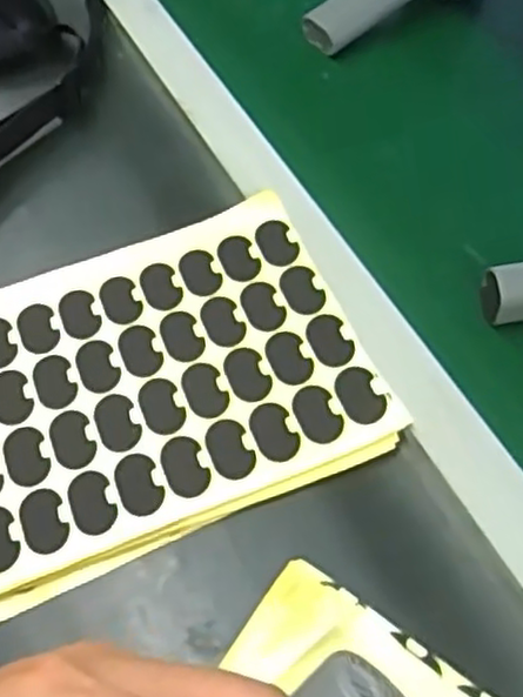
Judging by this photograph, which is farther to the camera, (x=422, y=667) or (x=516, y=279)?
(x=516, y=279)

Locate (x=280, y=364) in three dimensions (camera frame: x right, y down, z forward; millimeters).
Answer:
(9, 7, 399)

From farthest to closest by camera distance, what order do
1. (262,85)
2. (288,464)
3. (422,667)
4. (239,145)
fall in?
(262,85) > (239,145) > (288,464) > (422,667)

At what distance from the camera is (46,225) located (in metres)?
0.454

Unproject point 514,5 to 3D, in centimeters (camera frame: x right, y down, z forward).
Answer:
(18.0, -24.6, 56.7)

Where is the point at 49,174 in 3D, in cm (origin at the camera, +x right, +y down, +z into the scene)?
(-13.0, -10.7, 48.4)

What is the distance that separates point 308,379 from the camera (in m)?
0.394

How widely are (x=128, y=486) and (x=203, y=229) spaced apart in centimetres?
14.5

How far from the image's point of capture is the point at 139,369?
399mm

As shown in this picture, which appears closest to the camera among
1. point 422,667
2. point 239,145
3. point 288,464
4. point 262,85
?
point 422,667

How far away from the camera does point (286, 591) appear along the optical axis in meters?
0.344

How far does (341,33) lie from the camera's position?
517mm

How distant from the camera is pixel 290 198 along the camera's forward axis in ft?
1.449

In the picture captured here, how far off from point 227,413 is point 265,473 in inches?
1.33

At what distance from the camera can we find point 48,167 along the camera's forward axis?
1.599 feet

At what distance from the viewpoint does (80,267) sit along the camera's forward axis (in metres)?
0.427

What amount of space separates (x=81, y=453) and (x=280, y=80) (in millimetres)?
290

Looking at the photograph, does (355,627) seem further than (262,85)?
No

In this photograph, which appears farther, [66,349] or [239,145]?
[239,145]

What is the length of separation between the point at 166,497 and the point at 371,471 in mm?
94

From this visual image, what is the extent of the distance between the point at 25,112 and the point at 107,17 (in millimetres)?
123

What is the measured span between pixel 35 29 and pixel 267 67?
155 millimetres

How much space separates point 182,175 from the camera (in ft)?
1.521
